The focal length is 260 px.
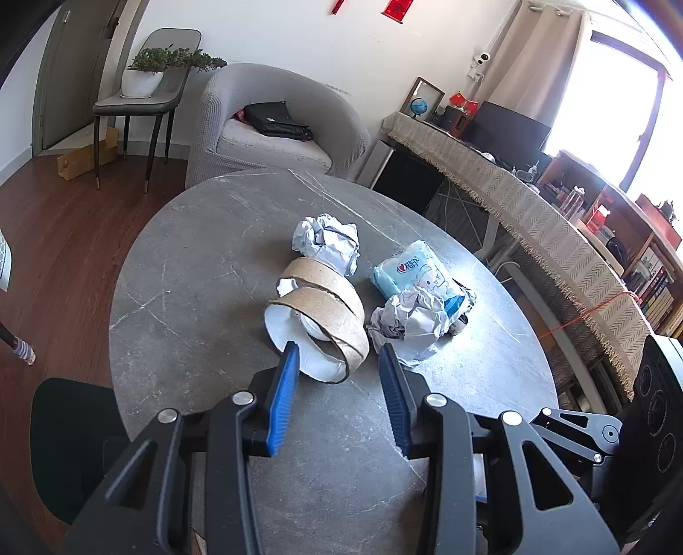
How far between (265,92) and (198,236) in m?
1.344

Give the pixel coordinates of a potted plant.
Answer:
(145, 86)

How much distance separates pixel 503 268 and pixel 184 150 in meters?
1.869

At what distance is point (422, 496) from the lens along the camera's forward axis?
0.105 meters

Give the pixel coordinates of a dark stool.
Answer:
[73,427]

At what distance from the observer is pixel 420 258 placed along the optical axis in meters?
0.213

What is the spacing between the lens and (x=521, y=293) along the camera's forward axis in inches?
38.93

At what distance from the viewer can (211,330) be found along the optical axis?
0.436ft

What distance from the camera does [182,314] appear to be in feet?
0.428

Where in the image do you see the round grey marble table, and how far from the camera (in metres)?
(192,273), 0.153 metres

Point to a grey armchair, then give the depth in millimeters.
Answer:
(273, 124), 970 millimeters

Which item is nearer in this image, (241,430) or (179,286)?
(241,430)

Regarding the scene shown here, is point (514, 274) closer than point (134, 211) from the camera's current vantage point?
No

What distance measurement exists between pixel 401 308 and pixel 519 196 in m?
0.918

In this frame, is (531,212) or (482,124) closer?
(531,212)

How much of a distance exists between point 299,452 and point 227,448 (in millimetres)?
66

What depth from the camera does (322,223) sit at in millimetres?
197

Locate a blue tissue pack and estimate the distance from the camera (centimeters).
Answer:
(421, 273), 20.8 centimeters

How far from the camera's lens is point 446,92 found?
1.358 m

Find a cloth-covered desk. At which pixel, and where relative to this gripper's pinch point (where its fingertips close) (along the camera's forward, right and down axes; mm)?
(534, 214), offset (574, 677, -274)

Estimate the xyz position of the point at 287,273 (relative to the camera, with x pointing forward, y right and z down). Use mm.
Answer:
(145, -29, -5)

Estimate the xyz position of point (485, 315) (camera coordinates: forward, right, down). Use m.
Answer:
(0.280, 0.176, 0.039)

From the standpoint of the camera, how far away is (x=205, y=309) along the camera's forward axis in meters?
0.140
